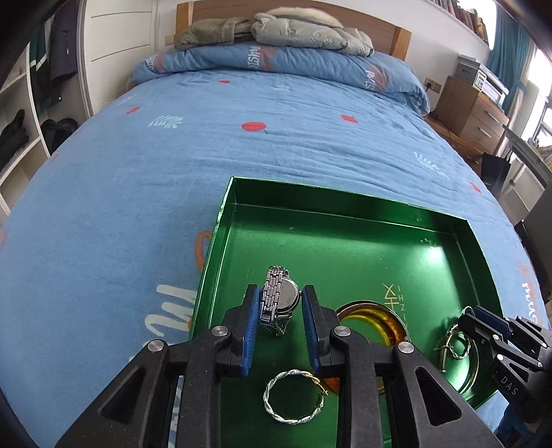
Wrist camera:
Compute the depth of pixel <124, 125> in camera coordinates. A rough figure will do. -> Roughly 33 cm
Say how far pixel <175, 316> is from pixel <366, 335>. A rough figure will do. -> Roughly 15 cm
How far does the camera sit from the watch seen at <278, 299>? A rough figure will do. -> Roughly 11 cm
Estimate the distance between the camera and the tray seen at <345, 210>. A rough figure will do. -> Roughly 21 cm
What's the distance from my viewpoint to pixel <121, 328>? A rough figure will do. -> Roughly 12 cm
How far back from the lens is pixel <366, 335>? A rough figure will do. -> Roughly 14 cm
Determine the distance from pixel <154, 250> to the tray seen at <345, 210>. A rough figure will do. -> Roughly 19 cm
